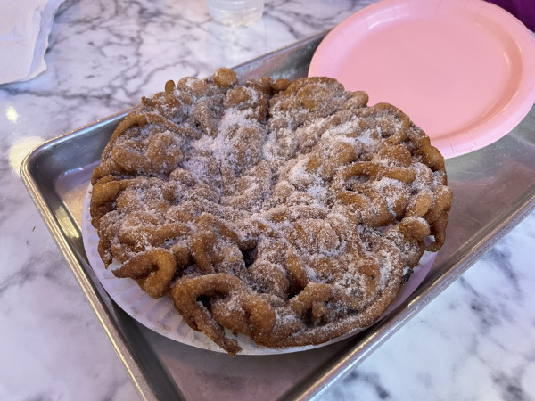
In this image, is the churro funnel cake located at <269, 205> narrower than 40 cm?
Yes
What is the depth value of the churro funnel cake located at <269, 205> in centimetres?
Roughly 39.1 cm
